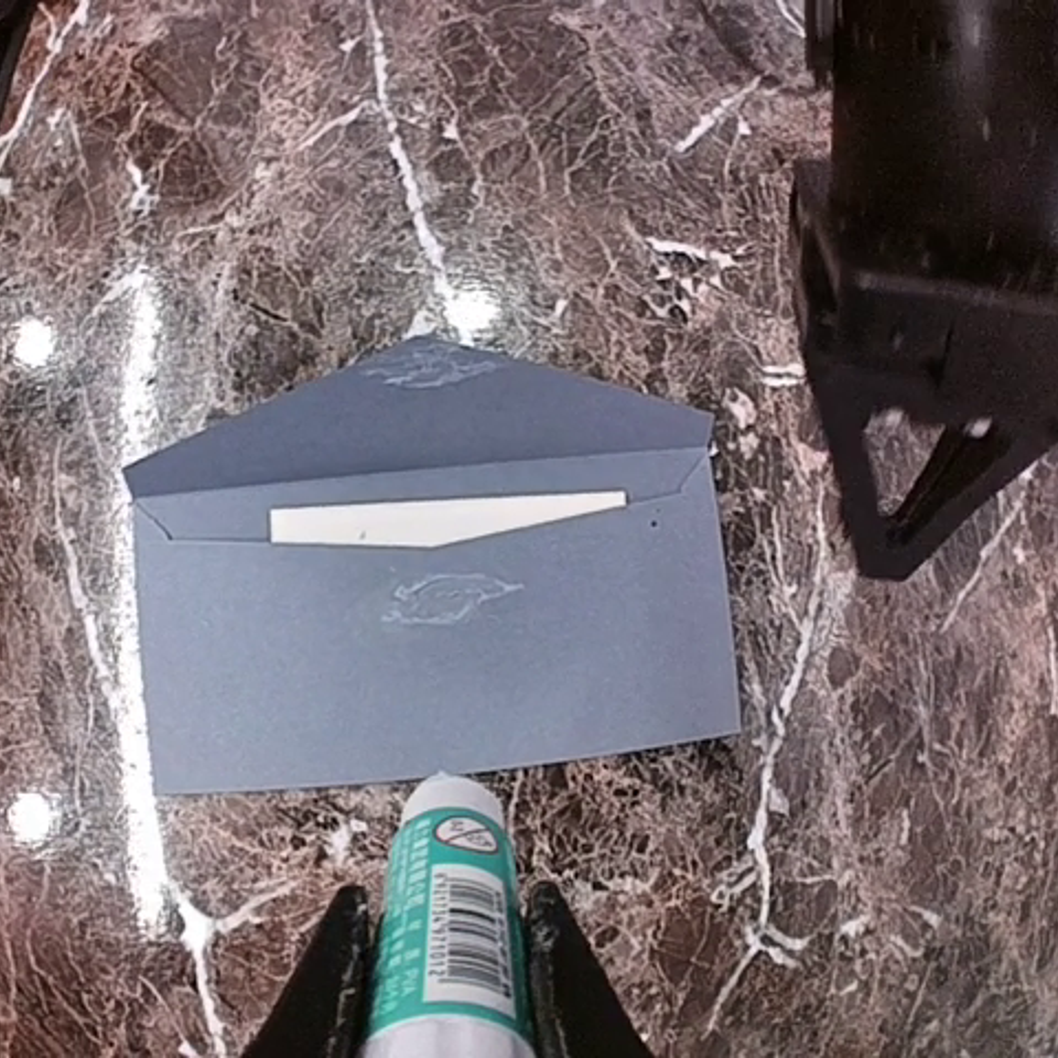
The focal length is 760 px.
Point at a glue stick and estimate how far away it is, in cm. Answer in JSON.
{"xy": [450, 959], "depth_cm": 7.2}
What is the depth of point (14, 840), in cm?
24.7
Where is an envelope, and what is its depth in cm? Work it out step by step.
Location: (441, 560)
Opposite edges: (138, 585), (717, 529)
Size in the image = √((717 - 138)² + (585 - 529)²) = 582 px
True size ≈ 21.7 cm
Depth = focal length · true size / size in the image = 760 · 21.7 / 582 = 28.3 cm
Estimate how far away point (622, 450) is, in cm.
27.6
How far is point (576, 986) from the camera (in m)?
0.067
